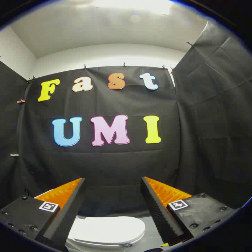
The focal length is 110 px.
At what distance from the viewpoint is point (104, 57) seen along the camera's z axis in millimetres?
1609

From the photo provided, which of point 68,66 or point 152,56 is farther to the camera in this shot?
point 152,56

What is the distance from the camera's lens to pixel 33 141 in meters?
0.979

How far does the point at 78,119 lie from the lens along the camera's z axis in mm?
1133

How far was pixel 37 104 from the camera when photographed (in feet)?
3.716

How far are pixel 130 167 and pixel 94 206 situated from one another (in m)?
0.620

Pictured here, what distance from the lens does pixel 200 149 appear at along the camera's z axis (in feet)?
3.012

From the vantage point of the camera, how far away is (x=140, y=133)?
1.166 metres

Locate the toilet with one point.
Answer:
[105, 238]

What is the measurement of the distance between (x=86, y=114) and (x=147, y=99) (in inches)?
28.85

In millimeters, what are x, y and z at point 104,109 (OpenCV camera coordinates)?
(-229, -203, 1211)

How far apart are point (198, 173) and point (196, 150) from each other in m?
0.265

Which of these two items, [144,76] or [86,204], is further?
[144,76]

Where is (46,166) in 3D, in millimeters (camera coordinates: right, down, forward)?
(-822, 493, 920)

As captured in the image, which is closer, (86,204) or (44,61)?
(86,204)

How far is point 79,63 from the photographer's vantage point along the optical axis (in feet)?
5.005

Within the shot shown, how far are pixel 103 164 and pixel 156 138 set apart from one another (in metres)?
0.619

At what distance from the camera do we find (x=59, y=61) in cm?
154.3
